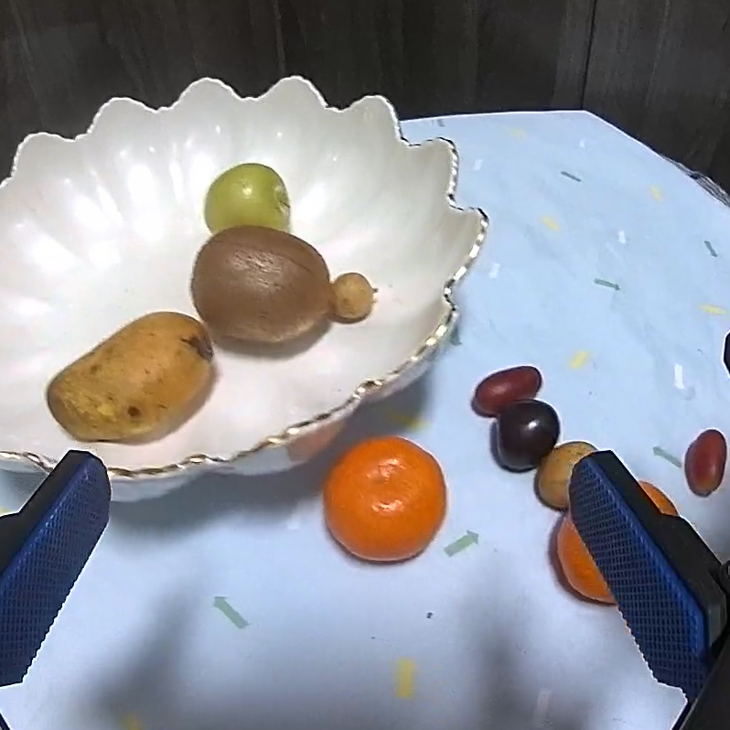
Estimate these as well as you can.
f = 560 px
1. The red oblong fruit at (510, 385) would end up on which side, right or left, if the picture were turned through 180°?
Left.
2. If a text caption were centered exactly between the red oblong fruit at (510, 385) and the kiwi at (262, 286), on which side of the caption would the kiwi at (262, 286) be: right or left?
Left.
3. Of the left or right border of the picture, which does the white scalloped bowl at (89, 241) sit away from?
Right.
